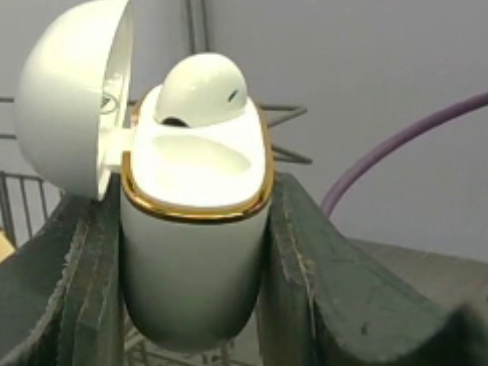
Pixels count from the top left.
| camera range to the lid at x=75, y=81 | 4 inches. |
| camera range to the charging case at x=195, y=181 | 5 inches. |
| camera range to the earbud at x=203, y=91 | 5 inches. |
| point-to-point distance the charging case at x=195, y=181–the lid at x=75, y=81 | 1 inch. |
